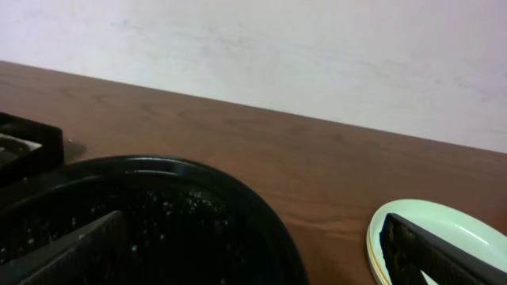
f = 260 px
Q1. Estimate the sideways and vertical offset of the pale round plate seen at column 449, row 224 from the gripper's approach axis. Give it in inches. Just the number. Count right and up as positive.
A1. (+9.5, -6.0)

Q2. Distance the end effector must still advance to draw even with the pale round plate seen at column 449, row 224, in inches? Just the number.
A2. 6.8

